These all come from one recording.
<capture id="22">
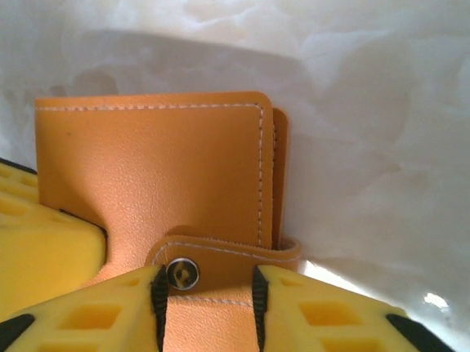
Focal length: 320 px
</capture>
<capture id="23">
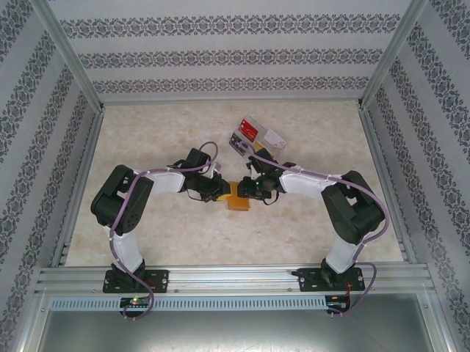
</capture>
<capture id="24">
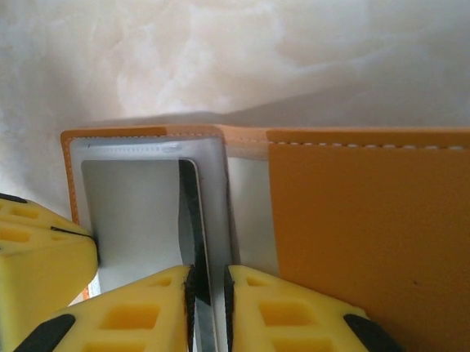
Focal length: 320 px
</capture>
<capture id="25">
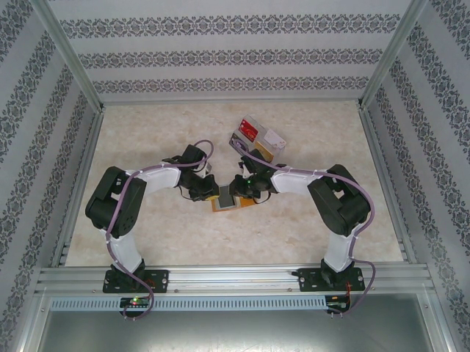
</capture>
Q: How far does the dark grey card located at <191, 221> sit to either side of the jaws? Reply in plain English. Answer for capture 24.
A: It comes to 0.006 m left.
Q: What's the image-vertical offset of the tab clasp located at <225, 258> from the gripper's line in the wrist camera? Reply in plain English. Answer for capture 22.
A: 0.007 m up in the wrist view.
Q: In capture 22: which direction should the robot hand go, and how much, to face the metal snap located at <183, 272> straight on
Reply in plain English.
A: Correction is 0.008 m left and 0.001 m up.
